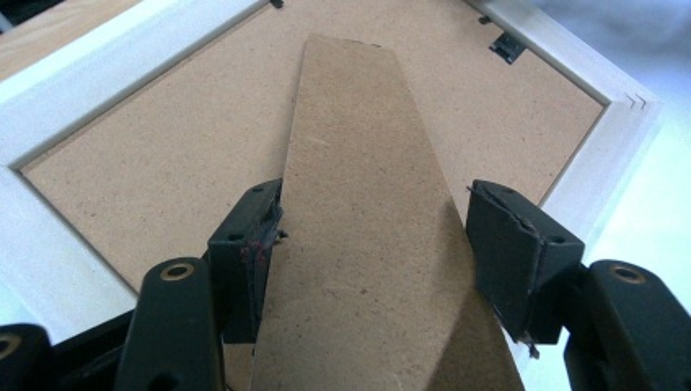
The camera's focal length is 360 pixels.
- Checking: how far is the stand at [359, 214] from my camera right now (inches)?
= 3.5
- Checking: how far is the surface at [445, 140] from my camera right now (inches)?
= 7.0
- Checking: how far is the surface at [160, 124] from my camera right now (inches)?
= 6.6
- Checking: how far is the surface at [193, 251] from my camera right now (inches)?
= 5.0
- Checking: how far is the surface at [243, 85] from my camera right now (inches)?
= 6.3
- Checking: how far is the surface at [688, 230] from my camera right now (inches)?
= 6.4
